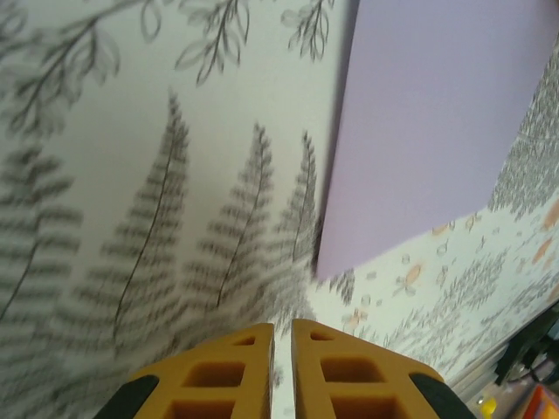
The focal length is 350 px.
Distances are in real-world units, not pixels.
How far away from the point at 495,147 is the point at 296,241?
0.094 m

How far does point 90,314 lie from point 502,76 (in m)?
0.135

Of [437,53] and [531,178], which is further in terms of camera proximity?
[531,178]

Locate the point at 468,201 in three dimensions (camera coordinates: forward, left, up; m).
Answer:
(0.138, -0.078, 0.003)

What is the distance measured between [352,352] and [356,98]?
57mm

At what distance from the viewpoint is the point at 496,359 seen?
12.92 inches

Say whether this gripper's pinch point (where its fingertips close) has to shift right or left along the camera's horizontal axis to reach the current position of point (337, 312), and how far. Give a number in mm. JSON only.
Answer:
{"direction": "right", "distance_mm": 20}

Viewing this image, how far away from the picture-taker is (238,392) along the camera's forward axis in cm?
5.8

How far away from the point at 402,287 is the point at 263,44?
11.3 centimetres

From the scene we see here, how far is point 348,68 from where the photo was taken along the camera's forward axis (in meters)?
0.075

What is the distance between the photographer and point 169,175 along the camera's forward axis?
6.3cm

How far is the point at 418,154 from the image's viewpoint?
104 millimetres

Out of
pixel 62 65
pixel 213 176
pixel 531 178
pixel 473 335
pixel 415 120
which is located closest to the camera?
pixel 62 65

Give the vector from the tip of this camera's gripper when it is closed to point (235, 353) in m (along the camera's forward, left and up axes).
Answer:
(-0.021, 0.010, 0.004)

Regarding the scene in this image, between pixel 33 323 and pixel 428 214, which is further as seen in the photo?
pixel 428 214

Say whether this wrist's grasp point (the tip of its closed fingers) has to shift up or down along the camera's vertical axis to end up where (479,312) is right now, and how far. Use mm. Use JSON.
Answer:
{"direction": "down", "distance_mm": 32}

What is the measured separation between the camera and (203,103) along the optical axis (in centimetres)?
6.1

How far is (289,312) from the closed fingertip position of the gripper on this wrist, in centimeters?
1.1

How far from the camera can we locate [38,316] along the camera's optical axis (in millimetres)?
62

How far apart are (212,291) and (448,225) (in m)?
0.102

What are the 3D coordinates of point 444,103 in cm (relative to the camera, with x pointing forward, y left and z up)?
(10.0, -4.9, 3.1)

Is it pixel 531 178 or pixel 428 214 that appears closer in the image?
pixel 428 214

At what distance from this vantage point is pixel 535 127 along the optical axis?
0.142 meters

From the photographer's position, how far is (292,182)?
0.265 feet

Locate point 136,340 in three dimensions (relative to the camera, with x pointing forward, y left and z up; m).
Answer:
(0.076, 0.031, -0.029)

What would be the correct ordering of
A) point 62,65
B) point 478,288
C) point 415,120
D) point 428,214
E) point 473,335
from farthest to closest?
1. point 473,335
2. point 478,288
3. point 428,214
4. point 415,120
5. point 62,65

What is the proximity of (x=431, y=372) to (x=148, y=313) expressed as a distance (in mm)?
59
